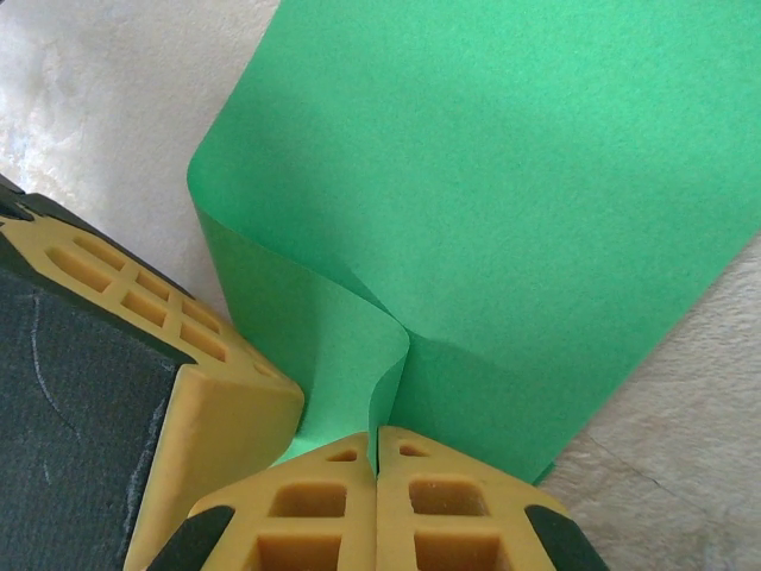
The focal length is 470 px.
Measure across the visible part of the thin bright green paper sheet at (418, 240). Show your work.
Physical size ≈ 10.6 cm
Edges: (208, 240), (747, 240)
Size in the image = 747 − 208 = 539 px
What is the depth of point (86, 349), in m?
0.063
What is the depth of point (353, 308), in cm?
9.6
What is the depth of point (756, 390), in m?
0.064
